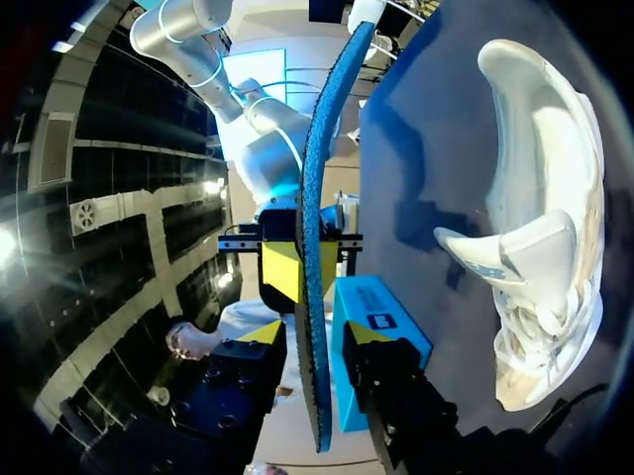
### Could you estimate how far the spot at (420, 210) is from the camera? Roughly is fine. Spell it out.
thirty-eight centimetres

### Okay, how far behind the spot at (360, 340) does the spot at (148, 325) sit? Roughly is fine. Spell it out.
two hundred seventy-six centimetres

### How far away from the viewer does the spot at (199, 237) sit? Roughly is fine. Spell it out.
four hundred sixty-three centimetres

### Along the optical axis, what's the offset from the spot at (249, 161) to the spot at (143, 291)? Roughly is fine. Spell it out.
two hundred fifty-five centimetres

